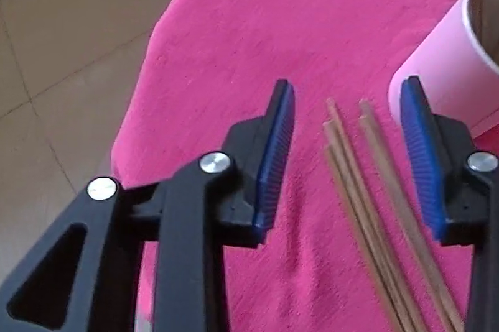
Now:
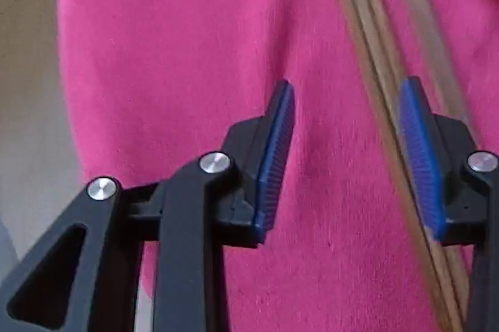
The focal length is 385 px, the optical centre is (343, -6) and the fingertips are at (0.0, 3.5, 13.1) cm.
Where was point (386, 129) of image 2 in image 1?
[371, 265]
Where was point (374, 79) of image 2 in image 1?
[361, 233]
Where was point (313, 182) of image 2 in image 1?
[322, 298]
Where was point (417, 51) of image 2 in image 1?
[390, 211]
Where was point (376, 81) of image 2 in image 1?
[362, 234]
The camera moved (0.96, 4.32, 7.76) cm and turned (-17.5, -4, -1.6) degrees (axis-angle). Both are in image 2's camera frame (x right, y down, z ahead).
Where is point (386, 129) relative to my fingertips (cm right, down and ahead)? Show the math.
In image 1: (371, 265)
Lens distortion: too large to triangulate
Depth ~ 15.7 cm
Right of the camera ~ 1.8 cm
Down from the camera ~ 5.8 cm
Offset = (right, down, depth) - fingertips = (1.8, 5.8, 15.7) - (0.0, 3.5, 13.1) = (1.8, 2.3, 2.6) cm
Between the fingers? no
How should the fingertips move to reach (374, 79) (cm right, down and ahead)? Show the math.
In image 1: (361, 233)
Lens distortion: too large to triangulate
Depth ~ 16.4 cm
Right of the camera = (x - centre x) * depth / focal length = (374 - 343) * 16.4 / 385 = 1.3 cm
Down from the camera = (y - centre y) * depth / focal length = (79 - (-6)) * 16.4 / 385 = 3.6 cm
Offset = (right, down, depth) - fingertips = (1.3, 3.6, 16.4) - (0.0, 3.5, 13.1) = (1.3, 0.1, 3.3) cm
Between the fingers? no
